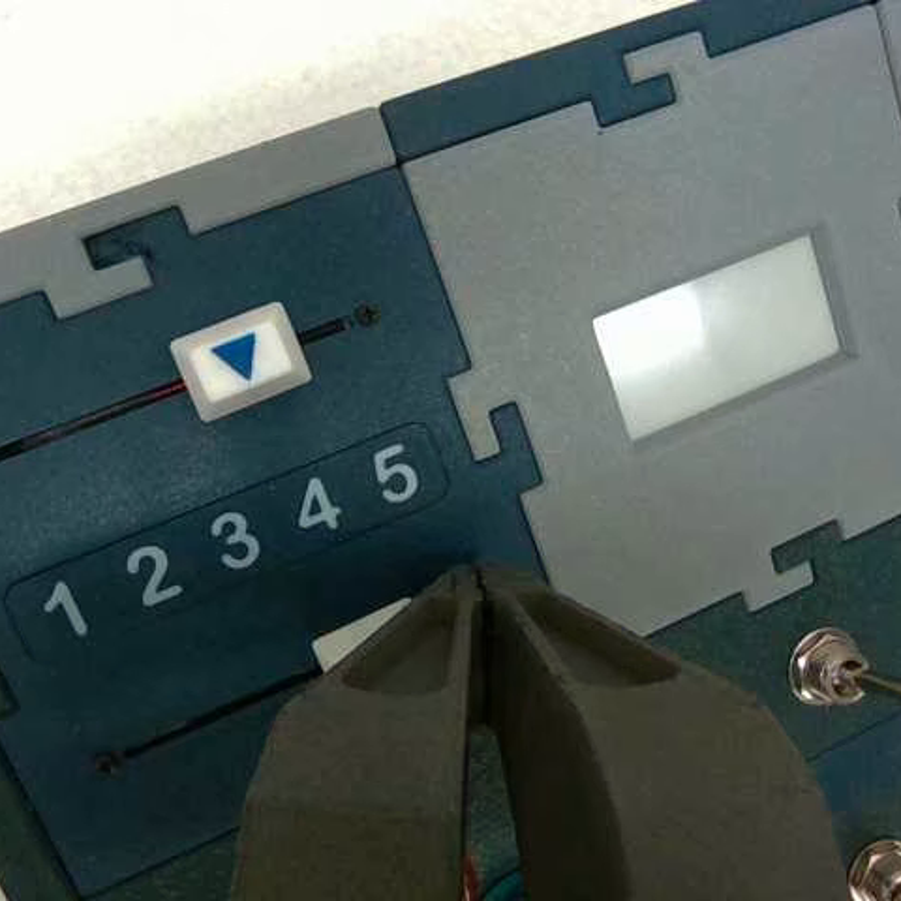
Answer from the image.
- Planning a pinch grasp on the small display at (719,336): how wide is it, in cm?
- 2.5 centimeters
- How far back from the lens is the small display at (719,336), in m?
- 0.157 meters
